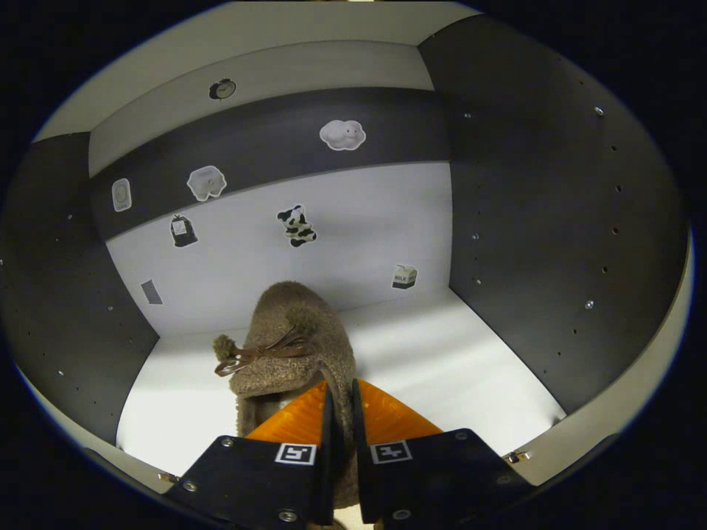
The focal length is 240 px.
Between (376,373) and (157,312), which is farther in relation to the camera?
(157,312)

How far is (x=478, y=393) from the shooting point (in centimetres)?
17.3

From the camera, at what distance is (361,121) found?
0.228m

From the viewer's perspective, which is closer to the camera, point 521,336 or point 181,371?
point 521,336

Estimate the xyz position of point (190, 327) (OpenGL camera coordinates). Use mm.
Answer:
(-258, -112, -297)

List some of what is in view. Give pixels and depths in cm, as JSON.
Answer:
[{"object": "shoe cabinet", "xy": [528, 221], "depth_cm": 16.5}, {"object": "brown shoe", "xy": [292, 346], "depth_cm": 15.8}]

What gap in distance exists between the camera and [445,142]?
0.251 meters

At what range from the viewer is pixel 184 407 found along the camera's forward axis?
177mm

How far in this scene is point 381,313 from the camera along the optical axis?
323 millimetres

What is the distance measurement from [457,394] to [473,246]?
19.5 centimetres

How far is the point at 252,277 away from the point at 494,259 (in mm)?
296

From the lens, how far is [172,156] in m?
0.192

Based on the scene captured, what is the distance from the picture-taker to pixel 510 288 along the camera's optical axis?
209 mm

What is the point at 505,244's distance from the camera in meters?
0.207

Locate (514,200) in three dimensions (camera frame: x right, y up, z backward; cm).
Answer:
(15.1, 6.9, -17.6)

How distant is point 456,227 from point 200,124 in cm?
36.3

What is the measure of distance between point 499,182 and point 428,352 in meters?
0.220

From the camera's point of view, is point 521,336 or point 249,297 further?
point 249,297
